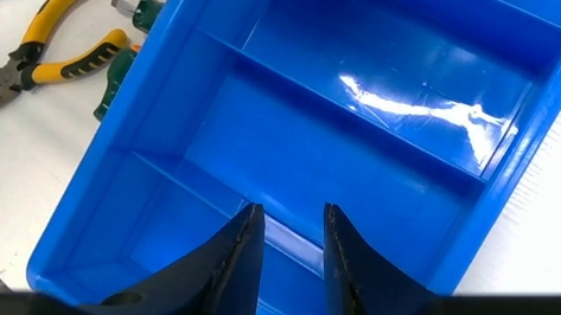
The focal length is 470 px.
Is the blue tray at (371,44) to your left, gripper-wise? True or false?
False

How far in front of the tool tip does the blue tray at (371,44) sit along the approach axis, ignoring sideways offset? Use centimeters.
17.0 cm

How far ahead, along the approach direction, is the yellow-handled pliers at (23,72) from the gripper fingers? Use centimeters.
20.0 cm

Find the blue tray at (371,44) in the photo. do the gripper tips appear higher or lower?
Lower

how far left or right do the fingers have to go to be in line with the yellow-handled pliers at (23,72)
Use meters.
0.222 m left

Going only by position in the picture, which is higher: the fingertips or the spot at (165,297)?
The fingertips

